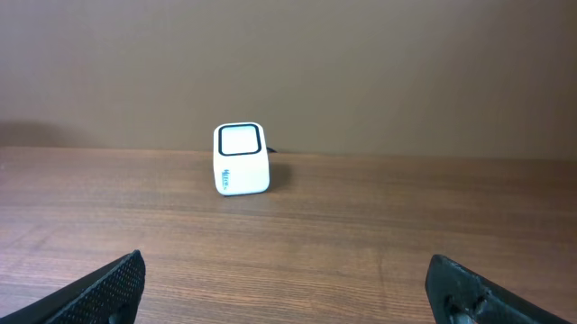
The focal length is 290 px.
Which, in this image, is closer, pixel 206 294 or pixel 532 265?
pixel 206 294

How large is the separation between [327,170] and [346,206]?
125 mm

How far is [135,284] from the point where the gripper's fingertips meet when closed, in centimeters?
4.6

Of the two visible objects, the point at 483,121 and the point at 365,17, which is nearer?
the point at 365,17

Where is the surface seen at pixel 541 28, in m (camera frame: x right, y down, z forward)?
(0.429, -0.223, 0.486)

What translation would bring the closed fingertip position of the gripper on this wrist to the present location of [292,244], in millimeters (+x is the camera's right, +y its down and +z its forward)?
(9, 73, 285)

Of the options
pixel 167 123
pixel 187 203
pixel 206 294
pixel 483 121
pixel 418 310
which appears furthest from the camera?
pixel 167 123

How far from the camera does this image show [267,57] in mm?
563

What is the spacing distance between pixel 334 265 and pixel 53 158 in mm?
667

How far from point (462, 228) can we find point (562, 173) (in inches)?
12.08

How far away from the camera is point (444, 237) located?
0.384 m

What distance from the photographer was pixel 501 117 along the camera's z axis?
22.03 inches

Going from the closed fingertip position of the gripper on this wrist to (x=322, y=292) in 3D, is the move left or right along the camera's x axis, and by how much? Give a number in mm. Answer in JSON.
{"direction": "right", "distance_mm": 40}

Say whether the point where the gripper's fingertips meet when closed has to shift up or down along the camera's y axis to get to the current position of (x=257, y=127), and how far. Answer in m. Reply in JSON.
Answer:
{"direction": "up", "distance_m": 0.098}

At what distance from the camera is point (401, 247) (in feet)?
1.208

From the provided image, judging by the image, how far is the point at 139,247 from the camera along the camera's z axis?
381 mm

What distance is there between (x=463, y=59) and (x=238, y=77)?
0.422 meters

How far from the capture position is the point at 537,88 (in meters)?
0.528

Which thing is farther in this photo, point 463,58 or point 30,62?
point 30,62

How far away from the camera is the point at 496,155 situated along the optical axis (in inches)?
23.45

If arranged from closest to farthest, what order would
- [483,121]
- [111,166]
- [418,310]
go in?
[418,310] → [483,121] → [111,166]

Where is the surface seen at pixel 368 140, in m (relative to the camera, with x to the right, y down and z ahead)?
(0.174, -0.043, 0.615)

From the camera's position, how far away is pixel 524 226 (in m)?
0.400

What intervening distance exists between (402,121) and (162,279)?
19.79 inches

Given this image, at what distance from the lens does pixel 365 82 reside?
0.562 m

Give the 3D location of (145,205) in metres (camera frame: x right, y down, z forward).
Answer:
(-0.227, 0.072, 0.472)

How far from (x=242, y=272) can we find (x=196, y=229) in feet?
0.365
